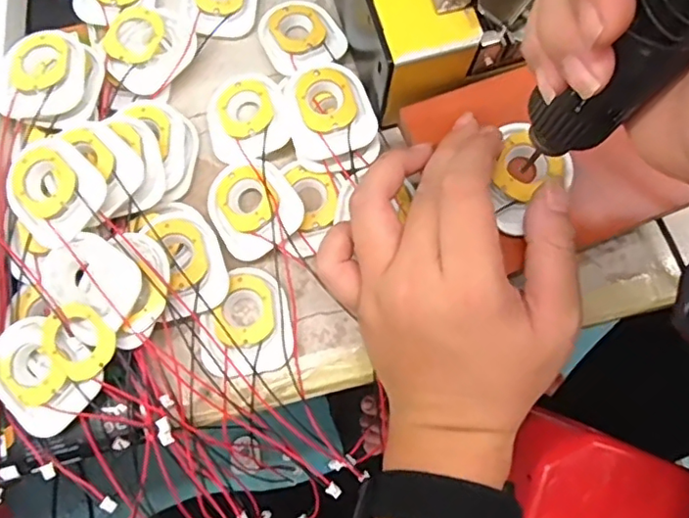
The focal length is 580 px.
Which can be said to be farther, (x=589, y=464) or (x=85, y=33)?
(x=589, y=464)

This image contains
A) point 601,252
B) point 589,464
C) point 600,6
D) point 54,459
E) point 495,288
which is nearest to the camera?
point 600,6

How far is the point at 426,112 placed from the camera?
0.310 meters

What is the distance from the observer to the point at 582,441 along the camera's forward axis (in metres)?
0.511

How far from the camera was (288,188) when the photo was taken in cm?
33.0

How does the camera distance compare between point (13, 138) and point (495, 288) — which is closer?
point (495, 288)

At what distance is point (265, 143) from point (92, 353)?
14.8 centimetres

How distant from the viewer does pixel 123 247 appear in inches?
11.92

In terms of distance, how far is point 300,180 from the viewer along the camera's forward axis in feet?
1.128

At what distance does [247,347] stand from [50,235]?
121 mm

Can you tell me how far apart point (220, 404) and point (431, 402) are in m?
0.111

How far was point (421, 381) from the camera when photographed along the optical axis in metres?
0.275

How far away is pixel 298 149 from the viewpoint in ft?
1.108

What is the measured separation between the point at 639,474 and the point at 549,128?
0.393 meters

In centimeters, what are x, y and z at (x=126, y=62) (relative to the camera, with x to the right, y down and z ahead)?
(-13.4, -12.1, 34.6)

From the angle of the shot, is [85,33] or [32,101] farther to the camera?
[85,33]

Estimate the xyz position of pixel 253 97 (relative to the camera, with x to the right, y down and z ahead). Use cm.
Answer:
(-5.6, -10.0, 35.0)

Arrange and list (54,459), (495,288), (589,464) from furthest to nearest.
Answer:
(589,464) > (54,459) > (495,288)

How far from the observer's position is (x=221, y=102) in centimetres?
34.8

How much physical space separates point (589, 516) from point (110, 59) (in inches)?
19.67

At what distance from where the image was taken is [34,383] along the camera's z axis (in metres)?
0.304

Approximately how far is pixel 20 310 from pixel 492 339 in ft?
0.804

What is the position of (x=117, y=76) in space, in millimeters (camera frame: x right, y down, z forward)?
(-139, -112, 347)
